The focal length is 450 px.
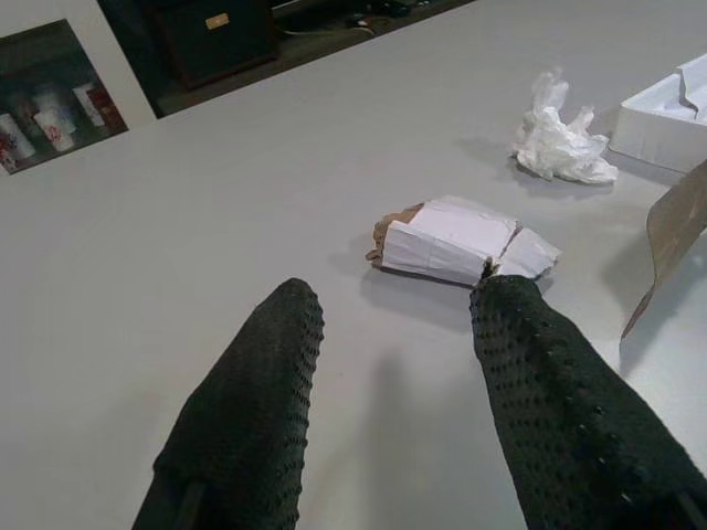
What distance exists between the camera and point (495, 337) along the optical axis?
3.46 inches

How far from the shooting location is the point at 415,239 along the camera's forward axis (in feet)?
0.737

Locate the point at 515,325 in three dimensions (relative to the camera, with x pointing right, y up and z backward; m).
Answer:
(0.027, -0.010, -0.078)

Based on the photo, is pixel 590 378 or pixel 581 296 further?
pixel 581 296

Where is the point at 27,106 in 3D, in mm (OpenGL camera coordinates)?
(-654, 315, -885)

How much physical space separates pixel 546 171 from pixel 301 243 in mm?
160

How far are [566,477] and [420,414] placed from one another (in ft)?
0.407

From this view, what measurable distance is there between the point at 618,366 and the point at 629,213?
0.350ft

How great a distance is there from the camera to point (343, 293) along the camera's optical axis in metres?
0.248

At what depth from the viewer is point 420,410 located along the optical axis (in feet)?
0.604

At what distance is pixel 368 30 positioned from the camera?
103.4 cm

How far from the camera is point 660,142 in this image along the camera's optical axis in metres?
0.268

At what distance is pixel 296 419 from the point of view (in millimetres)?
74

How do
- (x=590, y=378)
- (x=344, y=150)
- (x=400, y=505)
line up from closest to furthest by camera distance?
(x=590, y=378) < (x=400, y=505) < (x=344, y=150)

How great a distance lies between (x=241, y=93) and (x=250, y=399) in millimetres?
571

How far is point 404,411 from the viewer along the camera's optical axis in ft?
0.607

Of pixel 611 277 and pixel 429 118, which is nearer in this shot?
pixel 611 277
